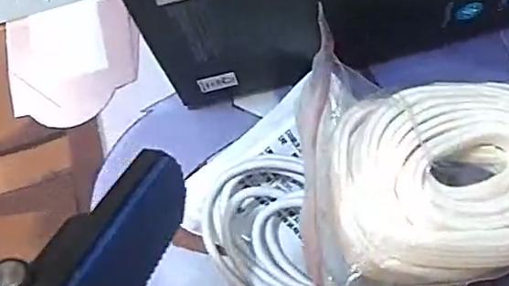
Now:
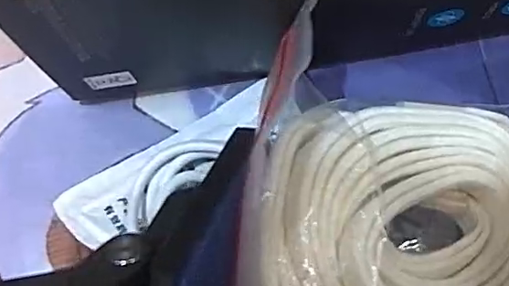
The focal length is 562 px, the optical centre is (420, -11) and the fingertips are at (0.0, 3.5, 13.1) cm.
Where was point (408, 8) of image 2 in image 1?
[439, 6]
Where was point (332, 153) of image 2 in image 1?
[380, 125]
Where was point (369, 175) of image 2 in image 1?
[411, 134]
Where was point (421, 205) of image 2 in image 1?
[456, 152]
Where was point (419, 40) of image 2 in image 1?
[452, 33]
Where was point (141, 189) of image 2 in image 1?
[250, 165]
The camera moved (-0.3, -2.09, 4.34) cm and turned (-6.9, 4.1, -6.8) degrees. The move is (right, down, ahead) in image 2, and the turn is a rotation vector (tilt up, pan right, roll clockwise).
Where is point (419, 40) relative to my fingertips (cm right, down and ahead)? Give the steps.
In image 1: (452, 33)
Lens distortion: small
Corrected for the turn = (452, 33) rotated by (6.9, -4.1, 6.8) degrees = (410, -34)
Shift in y = -34 - 40 = -74 px
Pixels from centre = -34 - (-11) = -23 px
Depth = (focal length * move down - pixels from centre * move ahead) / shift = (562 * (-2.09) - (-23) * 4.34) / (-74) = (-1174.58 - (-99.82)) / (-74) = -1074.76 / (-74) = 14.5 cm
Right of the camera = (x - centre x) * depth / focal length = (419 - 420) * 14.5 / 562 = 0.0 cm
Down from the camera = (y - centre y) * depth / focal length = (40 - (-11)) * 14.5 / 562 = 1.3 cm
From the fingertips = (right, down, depth) - fingertips = (0.0, 1.3, 14.5) - (0.0, 3.5, 13.1) = (0.0, -2.2, 1.4) cm
Between the fingers? no
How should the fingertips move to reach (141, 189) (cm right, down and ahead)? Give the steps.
In image 1: (250, 165)
Lens distortion: too large to triangulate
Estimated depth ≈ 11.1 cm
Right of the camera ≈ -6.4 cm
Down from the camera ≈ 4.6 cm
From the fingertips = (right, down, depth) - fingertips = (-6.4, 4.6, 11.1) - (0.0, 3.5, 13.1) = (-6.4, 1.1, -2.0) cm
Between the fingers? no
